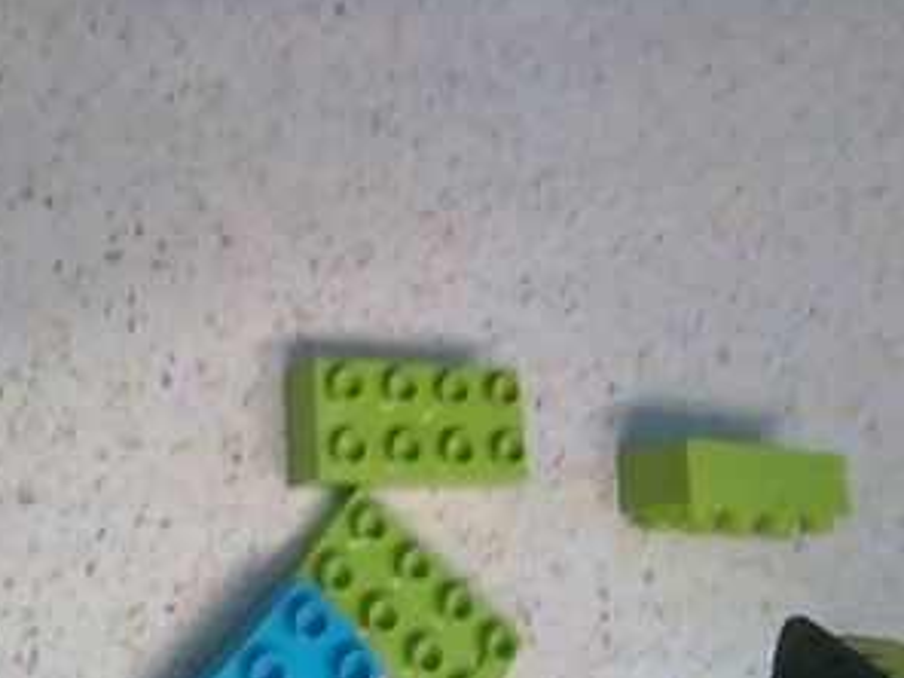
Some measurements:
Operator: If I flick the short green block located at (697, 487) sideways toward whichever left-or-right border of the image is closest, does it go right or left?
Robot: Right
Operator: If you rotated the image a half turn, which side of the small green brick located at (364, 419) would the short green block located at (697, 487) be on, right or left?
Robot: Left
